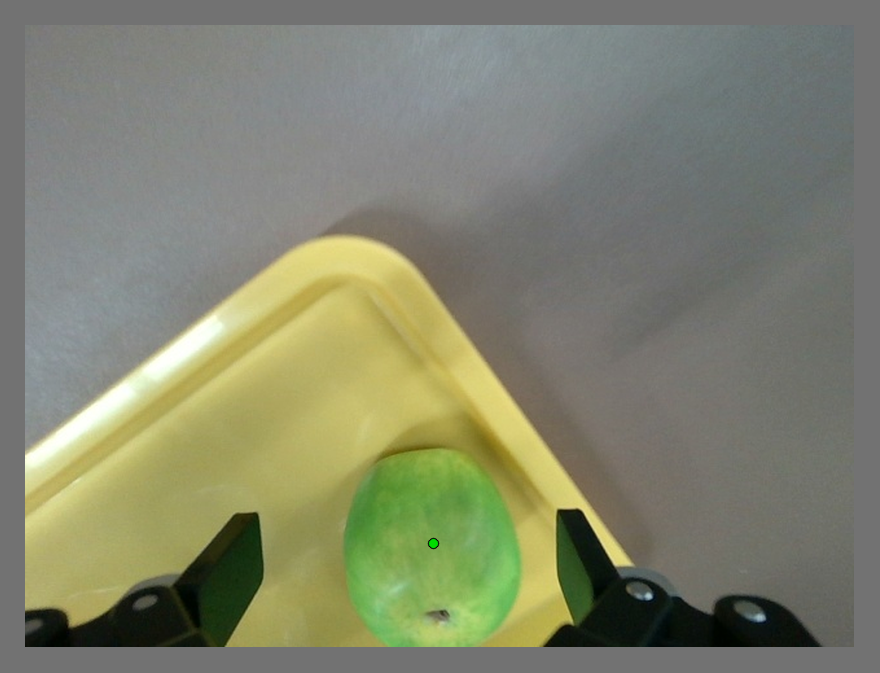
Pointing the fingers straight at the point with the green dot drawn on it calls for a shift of 8 mm right and 22 mm down.
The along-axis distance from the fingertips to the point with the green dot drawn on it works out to 24 mm.
